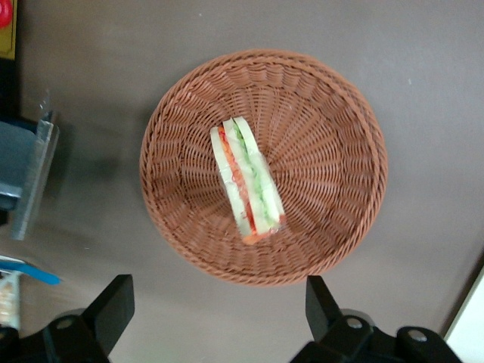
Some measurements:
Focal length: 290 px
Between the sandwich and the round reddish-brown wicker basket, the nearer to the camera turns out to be the sandwich.
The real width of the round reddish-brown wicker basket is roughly 29.1 centimeters.
